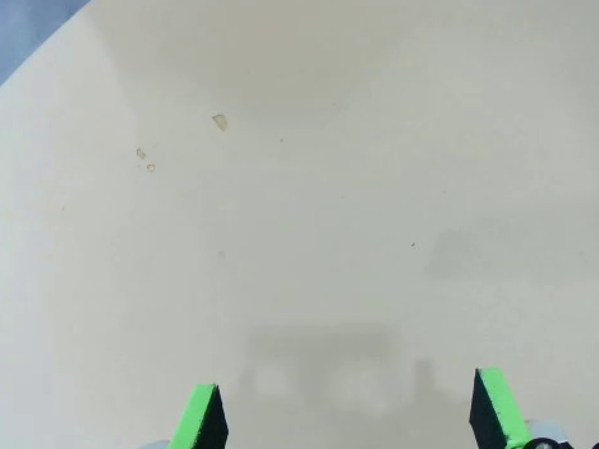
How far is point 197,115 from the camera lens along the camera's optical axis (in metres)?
0.28

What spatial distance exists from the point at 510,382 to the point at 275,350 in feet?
0.41

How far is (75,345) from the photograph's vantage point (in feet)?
0.87

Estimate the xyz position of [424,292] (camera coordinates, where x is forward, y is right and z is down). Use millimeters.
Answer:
(228, 64, 35)

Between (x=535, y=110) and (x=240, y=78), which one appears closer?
(x=535, y=110)

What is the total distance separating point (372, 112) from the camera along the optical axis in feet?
0.83

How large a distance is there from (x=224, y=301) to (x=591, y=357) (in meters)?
0.20

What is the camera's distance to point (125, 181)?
0.28m

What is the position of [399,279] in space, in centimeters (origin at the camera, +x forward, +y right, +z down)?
(23.2, 5.1, 2.8)

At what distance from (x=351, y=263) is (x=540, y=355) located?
0.367ft

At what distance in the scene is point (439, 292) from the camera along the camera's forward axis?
226mm

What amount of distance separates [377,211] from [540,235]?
0.293ft

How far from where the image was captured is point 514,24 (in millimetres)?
245

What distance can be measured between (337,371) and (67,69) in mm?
292

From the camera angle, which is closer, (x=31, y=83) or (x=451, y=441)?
(x=451, y=441)

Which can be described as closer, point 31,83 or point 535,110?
point 535,110

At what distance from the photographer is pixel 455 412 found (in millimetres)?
213

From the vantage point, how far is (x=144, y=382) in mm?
251

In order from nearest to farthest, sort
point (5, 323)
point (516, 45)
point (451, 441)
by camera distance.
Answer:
point (451, 441) → point (516, 45) → point (5, 323)

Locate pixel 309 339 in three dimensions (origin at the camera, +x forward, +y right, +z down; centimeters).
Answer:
(23.6, 0.5, 6.0)

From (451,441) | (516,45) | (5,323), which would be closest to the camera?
(451,441)

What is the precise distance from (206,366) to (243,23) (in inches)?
8.50

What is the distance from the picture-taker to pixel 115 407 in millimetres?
251
